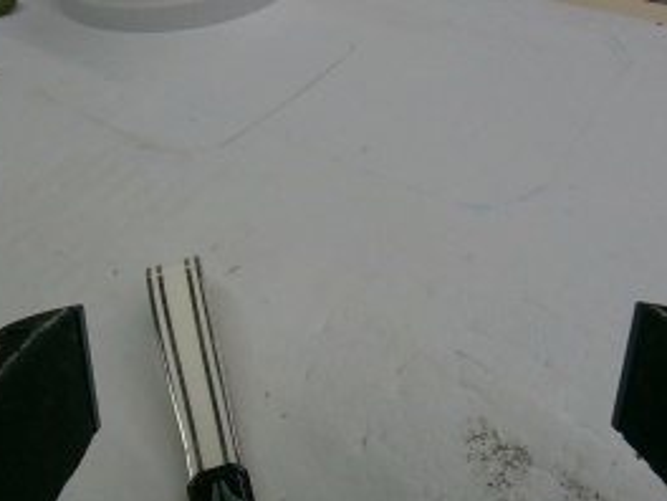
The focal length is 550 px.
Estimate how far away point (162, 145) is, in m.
0.253
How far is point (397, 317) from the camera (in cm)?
18.1
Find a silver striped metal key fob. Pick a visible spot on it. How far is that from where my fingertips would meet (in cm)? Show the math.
Where the fingertips would meet: pixel (338, 335), depth ≈ 11.2 cm
Silver striped metal key fob: pixel (218, 482), depth ≈ 13.9 cm
Forward = object depth - fingertip depth = 13.9 - 11.2 = 2.7 cm
Right of the fingertips ≈ -2.8 cm
Down from the fingertips ≈ 3.9 cm
Total distance = √(forward² + right² + down²) = √(2.7² + (-2.8)² + 3.9²) = 5.5 cm
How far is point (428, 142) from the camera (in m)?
0.243
